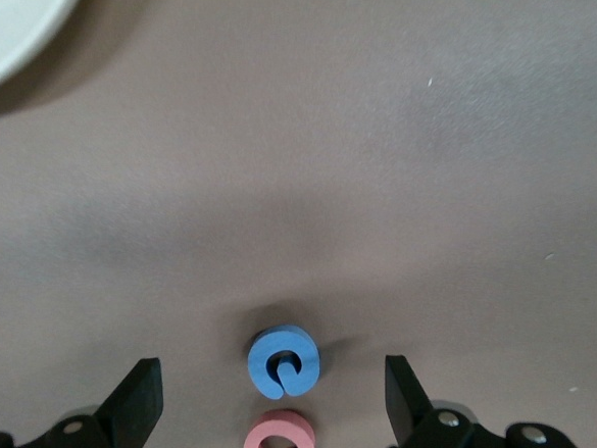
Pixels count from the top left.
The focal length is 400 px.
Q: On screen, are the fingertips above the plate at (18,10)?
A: no
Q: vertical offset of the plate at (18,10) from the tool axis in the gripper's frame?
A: up by 0.143 metres
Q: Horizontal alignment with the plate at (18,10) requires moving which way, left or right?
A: left
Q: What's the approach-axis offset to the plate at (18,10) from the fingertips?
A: 0.007 metres
